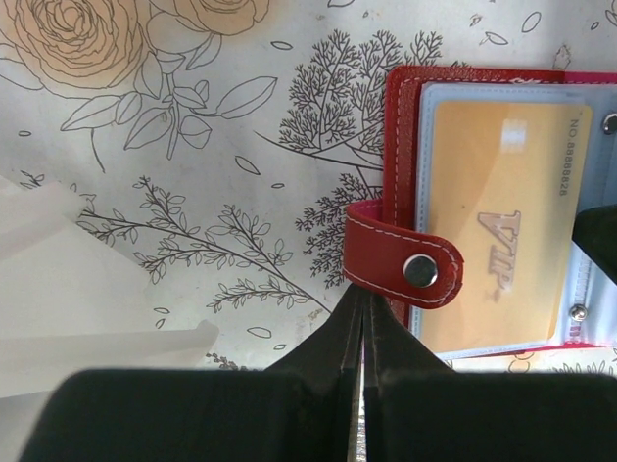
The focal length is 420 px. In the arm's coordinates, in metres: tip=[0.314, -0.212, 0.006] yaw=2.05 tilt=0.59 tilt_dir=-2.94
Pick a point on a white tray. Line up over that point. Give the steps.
White tray: at (43, 295)
Where the gripper would land: (364, 290)
Gap right in the picture ≈ -0.102 m
Gap up in the picture ≈ 0.007 m
Picture right, in the arm's axes = (cos(yaw), sin(yaw)) = (cos(2.05), sin(2.05)) = (-0.461, 0.887)
Picture up, in the arm's axes = (-sin(yaw), cos(yaw)) = (-0.887, -0.461)
Move = gap right * picture right + gap up * picture up = -0.102 * (-0.461, 0.887) + 0.007 * (-0.887, -0.461) = (0.041, -0.094) m
Goal = tip + move = (0.314, -0.212) + (0.041, -0.094) = (0.355, -0.306) m
Distance to move = sqrt(0.041^2 + (-0.094)^2) = 0.103 m
Lined up to begin with (within 0.02 m)? 0.103 >= 0.02, so no
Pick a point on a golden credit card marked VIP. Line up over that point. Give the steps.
Golden credit card marked VIP: at (502, 196)
Where the gripper would land: (364, 290)
Gap right in the picture ≈ 0.043 m
Gap up in the picture ≈ 0.035 m
Picture right, in the arm's axes = (cos(yaw), sin(yaw)) = (cos(2.05), sin(2.05)) = (-0.461, 0.887)
Picture up, in the arm's axes = (-sin(yaw), cos(yaw)) = (-0.887, -0.461)
Move = gap right * picture right + gap up * picture up = 0.043 * (-0.461, 0.887) + 0.035 * (-0.887, -0.461) = (-0.051, 0.022) m
Goal = tip + move = (0.314, -0.212) + (-0.051, 0.022) = (0.263, -0.190) m
Distance to move = sqrt((-0.051)^2 + 0.022^2) = 0.056 m
Lined up to begin with (within 0.02 m)? 0.056 >= 0.02, so no
